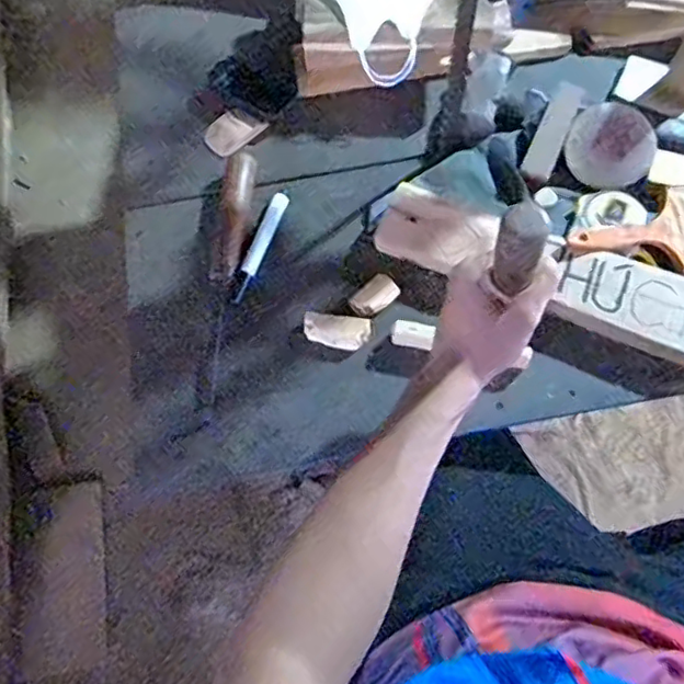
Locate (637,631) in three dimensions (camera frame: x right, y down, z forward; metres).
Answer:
(0.229, 0.224, 0.512)

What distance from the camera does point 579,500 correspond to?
1.309 m

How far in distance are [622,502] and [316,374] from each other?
3.049 ft

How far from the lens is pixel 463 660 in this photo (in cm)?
46.1

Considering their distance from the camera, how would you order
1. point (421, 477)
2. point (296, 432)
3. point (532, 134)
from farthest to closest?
point (532, 134)
point (296, 432)
point (421, 477)

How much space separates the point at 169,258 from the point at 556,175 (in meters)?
0.418

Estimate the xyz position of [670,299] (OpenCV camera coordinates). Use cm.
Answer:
(30.3, -3.9, 61.1)

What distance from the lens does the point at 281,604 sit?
1.406 feet

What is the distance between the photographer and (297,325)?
2.164 ft

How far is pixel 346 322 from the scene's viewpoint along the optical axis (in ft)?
2.122

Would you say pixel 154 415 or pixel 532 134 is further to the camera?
pixel 532 134

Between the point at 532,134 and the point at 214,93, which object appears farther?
the point at 214,93

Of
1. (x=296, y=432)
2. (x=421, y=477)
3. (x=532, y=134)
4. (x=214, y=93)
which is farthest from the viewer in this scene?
(x=214, y=93)

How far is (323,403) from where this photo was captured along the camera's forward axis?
631 millimetres

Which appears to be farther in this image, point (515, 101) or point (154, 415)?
point (515, 101)

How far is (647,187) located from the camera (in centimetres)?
67.7

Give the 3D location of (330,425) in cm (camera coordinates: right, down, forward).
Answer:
(-1.1, 7.9, 62.2)

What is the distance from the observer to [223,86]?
78.2cm

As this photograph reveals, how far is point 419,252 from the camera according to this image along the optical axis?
0.656 meters

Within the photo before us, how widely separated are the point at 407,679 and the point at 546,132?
1.793 feet

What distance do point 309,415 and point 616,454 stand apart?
3.066 ft

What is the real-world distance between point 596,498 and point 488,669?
3.142ft

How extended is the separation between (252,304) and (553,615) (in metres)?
0.391
